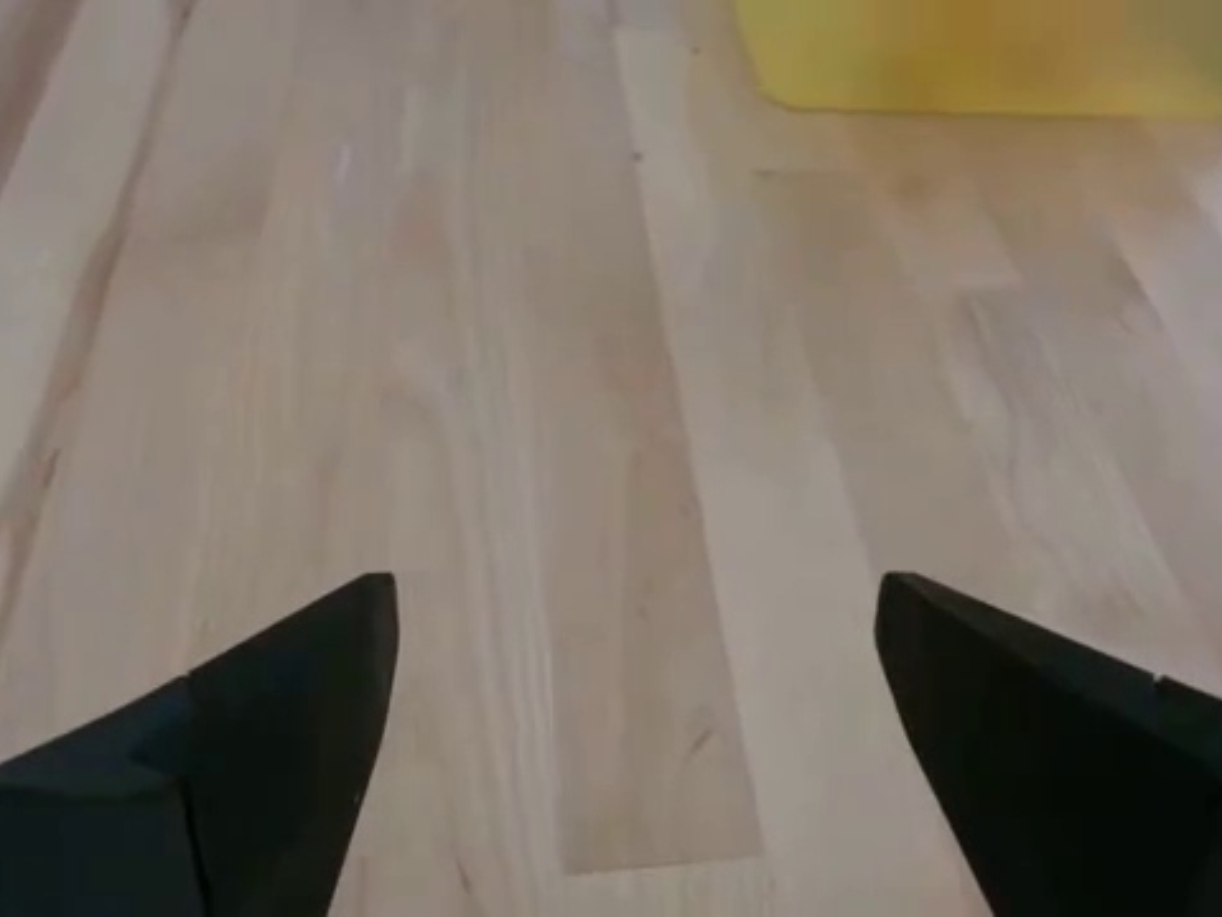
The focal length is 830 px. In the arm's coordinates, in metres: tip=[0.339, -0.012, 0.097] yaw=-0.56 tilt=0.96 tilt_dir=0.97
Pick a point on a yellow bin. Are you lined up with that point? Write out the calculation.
Yellow bin: at (1195, 59)
Where the gripper would land if lowered straight down: (575, 791)
Error right in the picture ≈ 0.261 m
Error up in the picture ≈ 0.288 m
Picture right, in the arm's axes = (cos(yaw), sin(yaw)) = (cos(-0.56), sin(-0.56)) = (0.847, -0.531)
Picture up, in the arm's axes = (-sin(yaw), cos(yaw)) = (0.531, 0.847)
Move = error right * picture right + error up * picture up = 0.261 * (0.847, -0.531) + 0.288 * (0.531, 0.847) = (0.374, 0.105) m
New position = tip + move = (0.339, -0.012) + (0.374, 0.105) = (0.713, 0.093) m
Distance to move = sqrt(0.374^2 + 0.105^2) = 0.388 m
Lined up (within 0.02 m)? 0.388 >= 0.02, so no
